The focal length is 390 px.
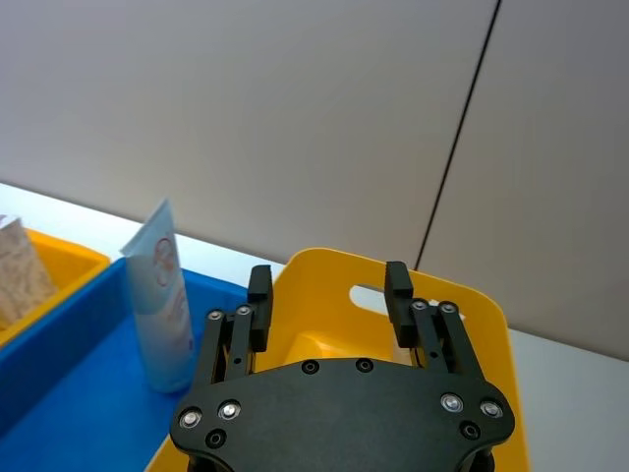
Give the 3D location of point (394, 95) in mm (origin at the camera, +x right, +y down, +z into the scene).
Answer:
(73, -129, 361)

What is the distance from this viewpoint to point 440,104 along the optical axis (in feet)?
1.152

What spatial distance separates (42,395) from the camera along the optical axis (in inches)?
12.47

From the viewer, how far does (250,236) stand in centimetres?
51.3

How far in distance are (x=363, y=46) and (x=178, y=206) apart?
32.4cm

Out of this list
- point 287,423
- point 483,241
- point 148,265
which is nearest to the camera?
point 287,423

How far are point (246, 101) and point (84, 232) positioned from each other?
0.303 metres

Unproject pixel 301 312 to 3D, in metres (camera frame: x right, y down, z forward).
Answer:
(-0.015, 0.077, 0.376)

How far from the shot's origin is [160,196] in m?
0.531

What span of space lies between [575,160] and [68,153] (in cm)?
62.3

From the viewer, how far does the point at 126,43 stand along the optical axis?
427 mm

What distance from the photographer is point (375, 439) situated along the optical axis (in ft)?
0.312

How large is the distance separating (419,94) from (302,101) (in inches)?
4.59

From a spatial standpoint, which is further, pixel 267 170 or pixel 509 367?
pixel 267 170

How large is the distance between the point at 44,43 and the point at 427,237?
20.12 inches

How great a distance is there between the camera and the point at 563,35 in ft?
0.970

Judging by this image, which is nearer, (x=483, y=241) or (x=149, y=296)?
(x=149, y=296)

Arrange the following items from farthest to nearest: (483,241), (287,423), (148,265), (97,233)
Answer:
1. (97,233)
2. (483,241)
3. (148,265)
4. (287,423)

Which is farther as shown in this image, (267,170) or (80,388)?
(267,170)

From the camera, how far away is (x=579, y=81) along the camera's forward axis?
12.11 inches

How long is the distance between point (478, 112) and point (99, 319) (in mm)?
399

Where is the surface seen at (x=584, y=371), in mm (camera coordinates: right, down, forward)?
(285, 146, 406)

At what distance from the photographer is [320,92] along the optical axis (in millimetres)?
383
